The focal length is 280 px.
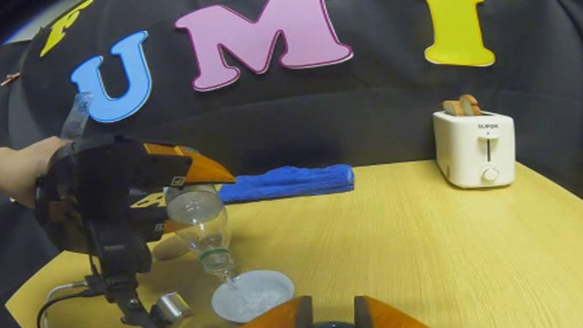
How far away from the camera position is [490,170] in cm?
40.5

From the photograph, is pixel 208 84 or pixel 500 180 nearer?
pixel 500 180

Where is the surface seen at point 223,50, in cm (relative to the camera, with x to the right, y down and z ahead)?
(-17.4, -32.0, 60.2)

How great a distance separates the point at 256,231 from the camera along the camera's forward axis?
476mm

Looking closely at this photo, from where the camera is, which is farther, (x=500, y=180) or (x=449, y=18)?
(x=449, y=18)

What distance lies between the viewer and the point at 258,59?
0.601m

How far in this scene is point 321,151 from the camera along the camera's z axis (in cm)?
69.2

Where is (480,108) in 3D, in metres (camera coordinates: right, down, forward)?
(0.460, -0.179, 0.547)

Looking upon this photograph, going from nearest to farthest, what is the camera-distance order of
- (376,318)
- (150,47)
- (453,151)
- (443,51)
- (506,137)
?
(376,318), (506,137), (453,151), (443,51), (150,47)

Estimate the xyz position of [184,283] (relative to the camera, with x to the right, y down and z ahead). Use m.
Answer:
(-0.167, 0.192, 0.344)

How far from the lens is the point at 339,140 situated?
67.2 centimetres

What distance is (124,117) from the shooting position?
2.310 ft

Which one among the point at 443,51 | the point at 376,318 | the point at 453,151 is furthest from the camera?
the point at 443,51

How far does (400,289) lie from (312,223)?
232mm

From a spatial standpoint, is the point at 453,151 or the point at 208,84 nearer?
the point at 453,151

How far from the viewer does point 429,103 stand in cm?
58.5

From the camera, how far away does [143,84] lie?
26.06 inches

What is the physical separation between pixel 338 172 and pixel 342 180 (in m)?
0.048

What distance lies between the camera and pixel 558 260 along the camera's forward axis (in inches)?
7.24

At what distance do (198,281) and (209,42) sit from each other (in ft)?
1.942

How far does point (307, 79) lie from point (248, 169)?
1.034ft

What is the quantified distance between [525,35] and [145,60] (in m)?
0.999

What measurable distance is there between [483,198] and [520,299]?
0.915ft
